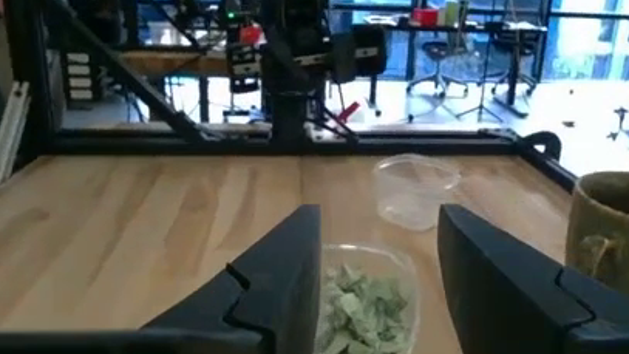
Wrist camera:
(1) nearer the camera? the surface at 614,189 or the surface at 5,229
Reply in plain English.
Solution: That's the surface at 614,189.
(2) Give me the depth of the surface at 214,184. Reply in plain English.
Solution: 25.9 inches from the camera.
(3) Camera-to-surface at 442,82 range? Reply in plain English.
Solution: The depth is 165.2 inches.
(4) How far is it from the surface at 541,28 over to the surface at 214,184? Reply in plain English.
Solution: Just about 165.4 inches.
(5) Between the surface at 442,82 and the surface at 31,95, what's the distance? Reply in plain English.
Solution: Approximately 151.6 inches.
